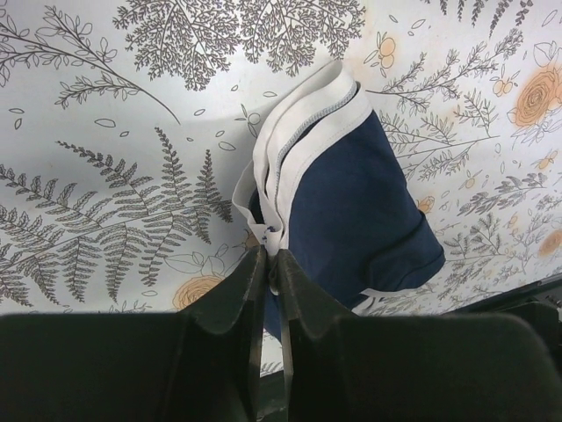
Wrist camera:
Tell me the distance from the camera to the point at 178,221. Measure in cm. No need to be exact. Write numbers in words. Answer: Twenty centimetres
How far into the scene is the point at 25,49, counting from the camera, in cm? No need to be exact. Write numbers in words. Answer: Thirteen centimetres
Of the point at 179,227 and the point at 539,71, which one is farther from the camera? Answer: The point at 539,71
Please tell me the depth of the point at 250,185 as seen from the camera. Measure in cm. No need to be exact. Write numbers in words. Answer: Nineteen centimetres
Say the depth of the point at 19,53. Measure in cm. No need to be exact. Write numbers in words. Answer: Thirteen centimetres
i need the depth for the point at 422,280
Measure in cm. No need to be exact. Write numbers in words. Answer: Twenty-nine centimetres
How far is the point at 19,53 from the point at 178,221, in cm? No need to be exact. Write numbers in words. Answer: Ten centimetres
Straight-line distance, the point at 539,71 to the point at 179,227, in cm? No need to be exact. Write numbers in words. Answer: Twenty-eight centimetres
